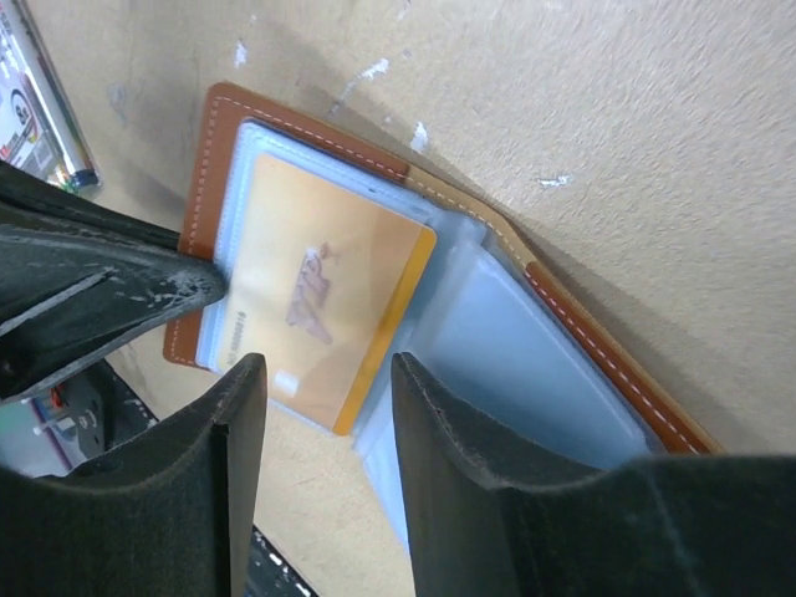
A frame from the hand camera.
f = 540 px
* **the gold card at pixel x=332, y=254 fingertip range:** 3.0 cm
